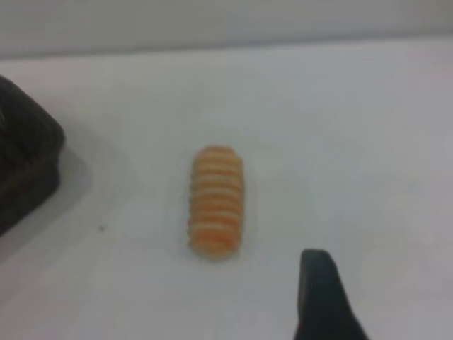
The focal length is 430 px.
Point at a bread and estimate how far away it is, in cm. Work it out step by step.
Location: (215, 210)
Edge pixels: (189, 201), (243, 204)
Apparent size = √((243 − 189)² + (204 − 201)²) = 54 px
Actual size ≈ 6.2 cm
Depth = focal length × actual size / apparent size = 430 × 6.2 / 54 = 49.4 cm
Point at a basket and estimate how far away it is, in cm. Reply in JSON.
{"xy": [25, 171], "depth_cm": 47.8}
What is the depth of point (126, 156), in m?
0.583
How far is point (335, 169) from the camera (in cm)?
53.4
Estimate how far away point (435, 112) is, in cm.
57.0
